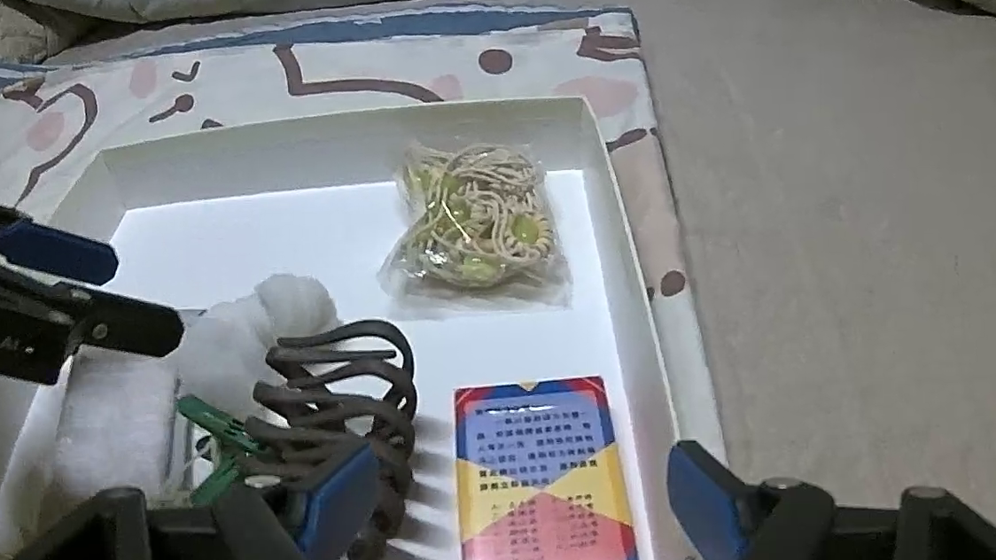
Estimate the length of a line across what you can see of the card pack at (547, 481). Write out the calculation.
Physical size ≈ 6.0 cm
Endpoints: (457, 490), (624, 475)
Size in the image = √((624 − 457)² + (490 − 475)²) = 168 px
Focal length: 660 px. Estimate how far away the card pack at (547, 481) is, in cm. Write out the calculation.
Depth = focal length × physical size / size in the image = 660 × 6.0 / 168 = 23.6 cm
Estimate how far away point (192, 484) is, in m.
0.238
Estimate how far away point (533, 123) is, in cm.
37.1
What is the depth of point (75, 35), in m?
0.668
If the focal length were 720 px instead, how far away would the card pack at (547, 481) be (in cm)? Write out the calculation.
Depth = focal length × physical size / size in the image = 720 × 6.0 / 168 = 25.7 cm
